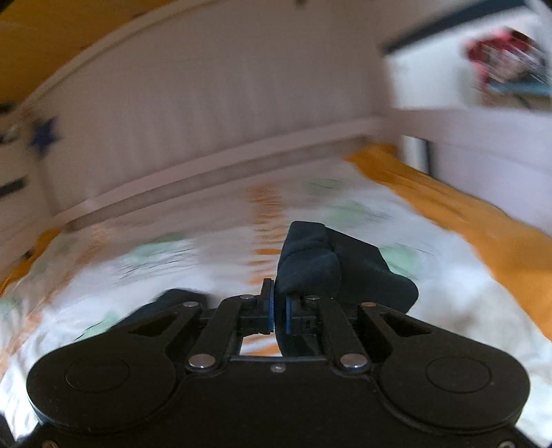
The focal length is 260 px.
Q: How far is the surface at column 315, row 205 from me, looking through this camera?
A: approx. 78.5 cm
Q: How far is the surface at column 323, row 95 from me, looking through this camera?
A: approx. 97.2 cm
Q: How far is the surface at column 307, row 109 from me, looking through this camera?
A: approx. 99.6 cm
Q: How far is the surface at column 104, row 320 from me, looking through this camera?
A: approx. 50.1 cm
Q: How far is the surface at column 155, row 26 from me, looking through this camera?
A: approx. 79.7 cm
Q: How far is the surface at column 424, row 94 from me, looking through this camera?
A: approx. 83.7 cm
